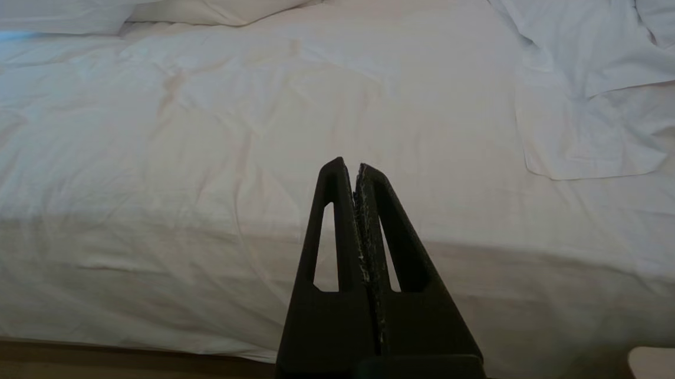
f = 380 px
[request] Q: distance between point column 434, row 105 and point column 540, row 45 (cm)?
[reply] roughly 20.3cm
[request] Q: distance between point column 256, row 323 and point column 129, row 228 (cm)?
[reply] roughly 17.0cm
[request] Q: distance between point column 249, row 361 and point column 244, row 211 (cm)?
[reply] roughly 28.0cm
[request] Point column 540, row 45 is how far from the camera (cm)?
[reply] Roughly 52.7cm from the viewpoint.
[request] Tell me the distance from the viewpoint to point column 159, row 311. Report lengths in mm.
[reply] 435mm from the camera.
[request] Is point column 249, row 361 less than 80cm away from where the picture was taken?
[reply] yes
